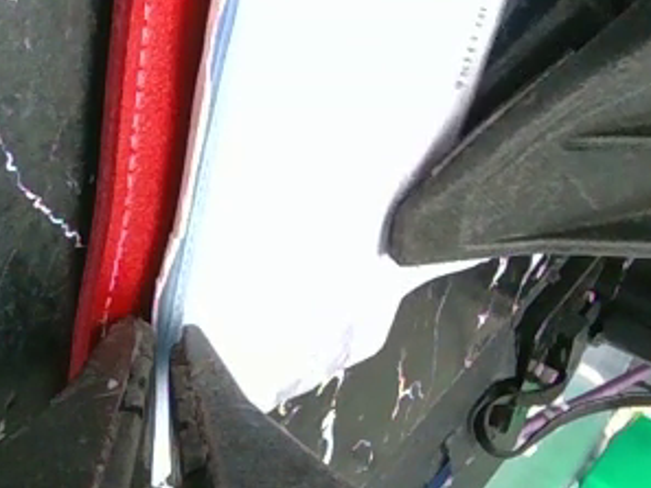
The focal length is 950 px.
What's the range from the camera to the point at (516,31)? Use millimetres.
189 mm
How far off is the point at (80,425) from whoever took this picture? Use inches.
3.7 in
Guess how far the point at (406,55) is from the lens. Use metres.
0.165 m
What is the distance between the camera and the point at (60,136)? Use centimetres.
11.9 cm
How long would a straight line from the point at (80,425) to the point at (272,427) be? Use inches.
0.8 in
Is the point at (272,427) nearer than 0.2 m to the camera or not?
yep
